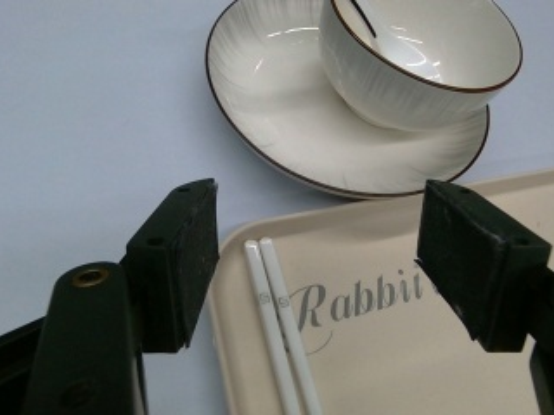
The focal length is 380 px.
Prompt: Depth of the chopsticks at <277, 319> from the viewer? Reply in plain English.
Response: Approximately 18.3 centimetres.

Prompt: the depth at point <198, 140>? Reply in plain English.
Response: 22.7 centimetres from the camera.

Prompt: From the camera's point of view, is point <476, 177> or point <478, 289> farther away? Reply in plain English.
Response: Point <476, 177> is the more distant one.

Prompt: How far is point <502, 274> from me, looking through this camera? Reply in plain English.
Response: Somewhere near 7.2 centimetres.

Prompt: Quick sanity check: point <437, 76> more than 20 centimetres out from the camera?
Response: yes

